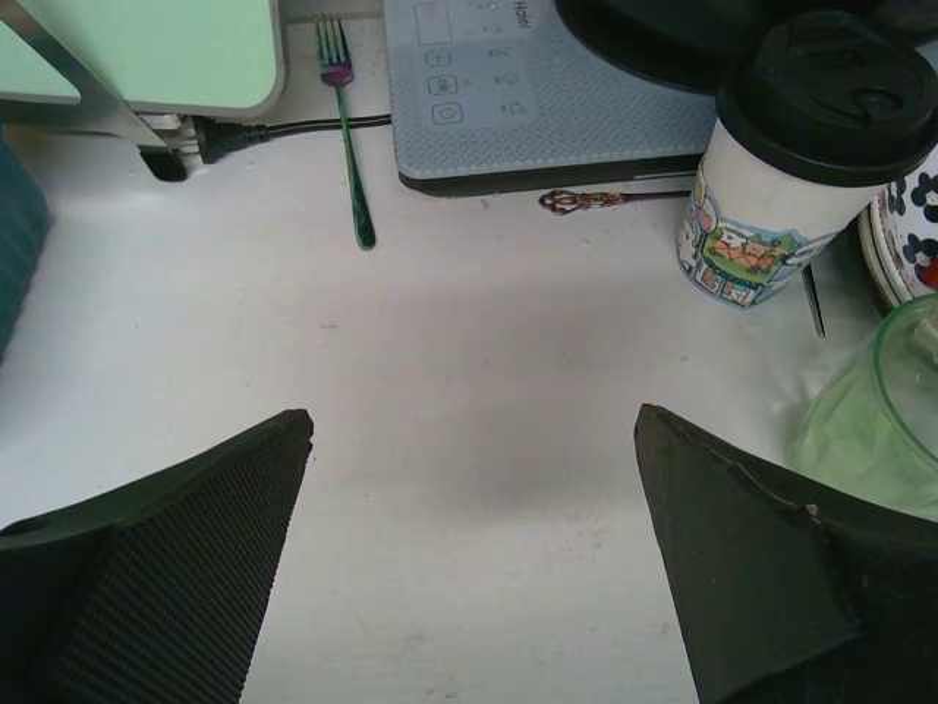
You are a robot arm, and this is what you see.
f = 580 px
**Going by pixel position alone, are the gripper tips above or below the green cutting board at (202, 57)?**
below

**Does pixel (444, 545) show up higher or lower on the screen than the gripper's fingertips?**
lower

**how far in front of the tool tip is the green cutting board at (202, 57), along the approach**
248 millimetres

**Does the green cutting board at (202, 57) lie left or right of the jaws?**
left

